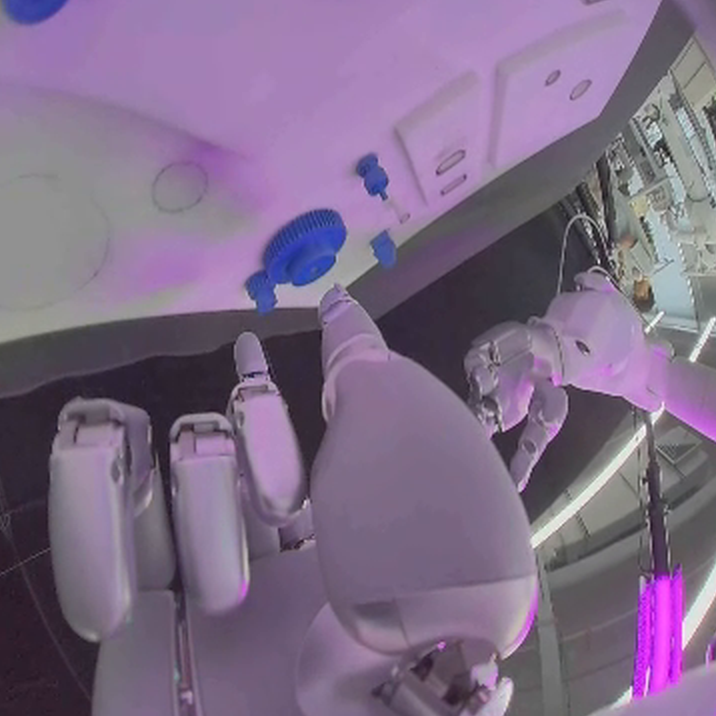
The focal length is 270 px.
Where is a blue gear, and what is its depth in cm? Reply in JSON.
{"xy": [305, 249], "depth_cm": 16.1}
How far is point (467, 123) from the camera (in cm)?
11.5
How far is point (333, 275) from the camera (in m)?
0.267
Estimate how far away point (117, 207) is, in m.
0.074
